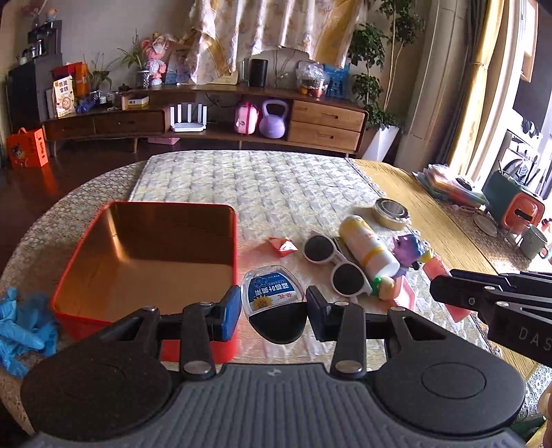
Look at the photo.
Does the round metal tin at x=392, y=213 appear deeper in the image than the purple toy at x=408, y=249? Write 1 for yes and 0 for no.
1

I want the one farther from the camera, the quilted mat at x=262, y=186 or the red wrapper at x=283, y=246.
The quilted mat.

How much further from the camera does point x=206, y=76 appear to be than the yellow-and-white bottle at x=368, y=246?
1.212 m.

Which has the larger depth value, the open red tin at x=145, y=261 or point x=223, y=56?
Point x=223, y=56.

